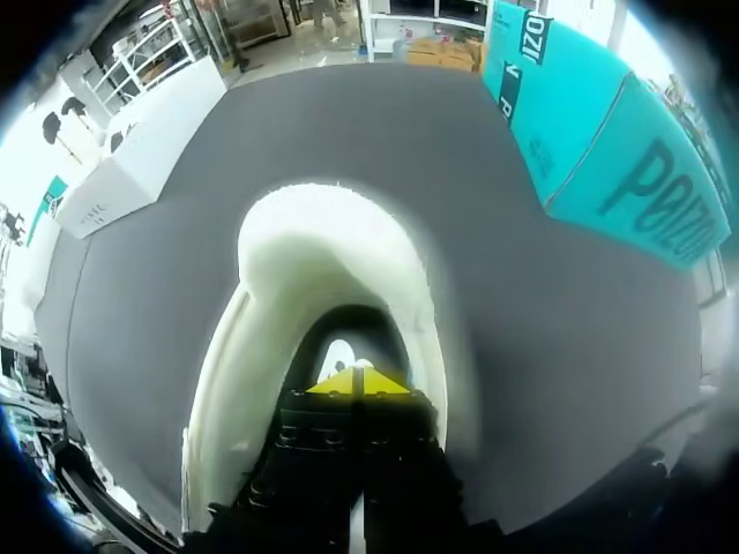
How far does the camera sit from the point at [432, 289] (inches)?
about 6.0 inches
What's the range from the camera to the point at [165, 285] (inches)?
about 6.9 inches
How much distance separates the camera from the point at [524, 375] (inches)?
about 4.9 inches
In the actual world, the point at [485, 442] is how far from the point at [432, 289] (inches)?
about 4.3 inches
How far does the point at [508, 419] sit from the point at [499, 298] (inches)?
about 3.2 inches
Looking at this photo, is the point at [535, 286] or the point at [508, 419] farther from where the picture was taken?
the point at [535, 286]
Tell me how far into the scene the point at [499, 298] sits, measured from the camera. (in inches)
about 5.7 inches
